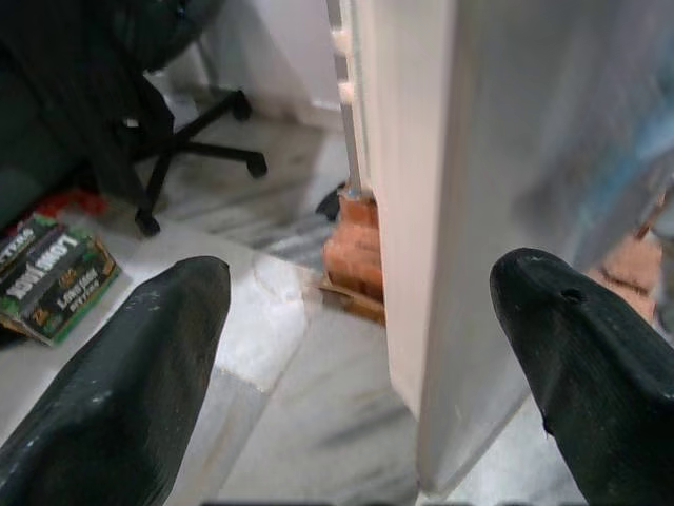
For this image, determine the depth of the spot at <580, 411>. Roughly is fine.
About 7 cm
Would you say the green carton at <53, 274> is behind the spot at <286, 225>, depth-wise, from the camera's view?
No
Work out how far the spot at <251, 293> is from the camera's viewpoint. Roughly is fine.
About 101 cm
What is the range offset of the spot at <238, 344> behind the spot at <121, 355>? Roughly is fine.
About 87 cm
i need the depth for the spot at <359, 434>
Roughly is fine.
About 78 cm
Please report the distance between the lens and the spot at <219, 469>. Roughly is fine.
About 78 cm
